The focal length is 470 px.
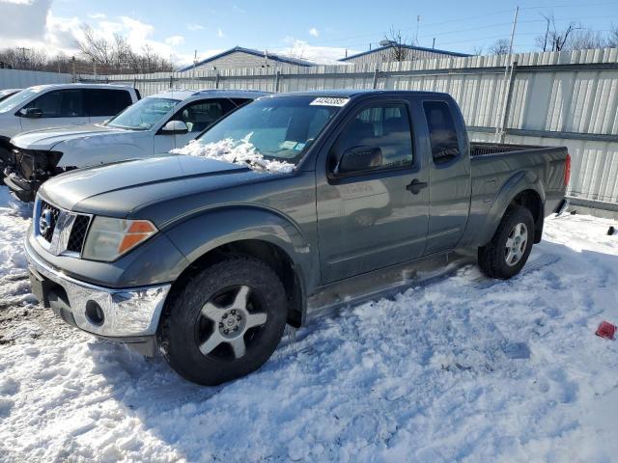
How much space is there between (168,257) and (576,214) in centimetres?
830

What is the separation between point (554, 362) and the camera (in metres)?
3.35

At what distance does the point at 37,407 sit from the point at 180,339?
0.92 m

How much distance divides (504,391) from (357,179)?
1.70 meters

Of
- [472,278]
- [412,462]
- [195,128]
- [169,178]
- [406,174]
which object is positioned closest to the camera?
[412,462]

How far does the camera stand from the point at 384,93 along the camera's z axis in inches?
150

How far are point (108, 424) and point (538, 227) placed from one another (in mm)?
4659

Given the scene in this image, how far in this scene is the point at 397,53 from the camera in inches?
1273

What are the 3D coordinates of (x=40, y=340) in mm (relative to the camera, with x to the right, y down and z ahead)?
(-1974, 804, 3465)

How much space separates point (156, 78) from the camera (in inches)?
754

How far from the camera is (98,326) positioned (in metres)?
2.63

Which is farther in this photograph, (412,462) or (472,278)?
(472,278)

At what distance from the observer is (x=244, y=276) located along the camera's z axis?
289 cm

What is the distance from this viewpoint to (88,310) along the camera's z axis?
263 centimetres

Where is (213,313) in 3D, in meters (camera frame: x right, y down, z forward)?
(-0.57, 0.49, 2.83)

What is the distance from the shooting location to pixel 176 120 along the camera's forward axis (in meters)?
7.17

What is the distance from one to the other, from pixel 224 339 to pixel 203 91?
5.67 metres

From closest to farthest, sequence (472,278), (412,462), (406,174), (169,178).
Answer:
(412,462)
(169,178)
(406,174)
(472,278)

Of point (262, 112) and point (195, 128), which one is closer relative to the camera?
point (262, 112)

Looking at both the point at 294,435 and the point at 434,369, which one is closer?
the point at 294,435

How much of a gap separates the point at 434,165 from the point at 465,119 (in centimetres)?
653

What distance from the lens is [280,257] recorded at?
10.8 feet

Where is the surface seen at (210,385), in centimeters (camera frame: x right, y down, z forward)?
(-61, 96, 294)
